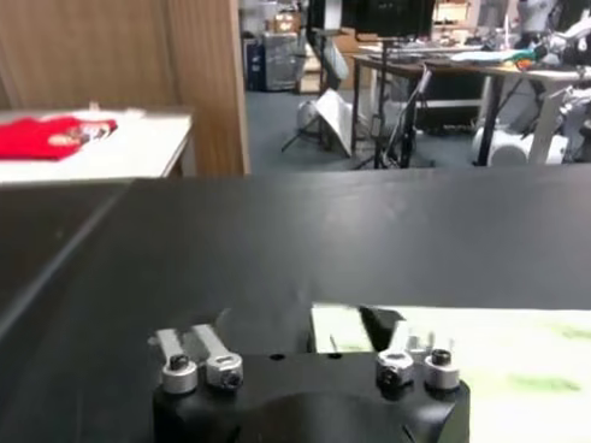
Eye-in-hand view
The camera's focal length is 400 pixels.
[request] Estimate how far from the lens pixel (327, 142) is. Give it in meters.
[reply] 3.462 meters or so.
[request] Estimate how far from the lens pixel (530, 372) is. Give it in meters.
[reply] 0.231 meters or so.
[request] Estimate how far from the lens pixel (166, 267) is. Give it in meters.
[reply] 0.354 meters or so.
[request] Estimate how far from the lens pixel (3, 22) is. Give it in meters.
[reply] 1.049 meters or so.
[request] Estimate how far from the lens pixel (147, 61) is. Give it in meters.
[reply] 1.218 meters or so.
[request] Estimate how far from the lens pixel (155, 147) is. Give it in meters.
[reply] 0.736 meters or so.
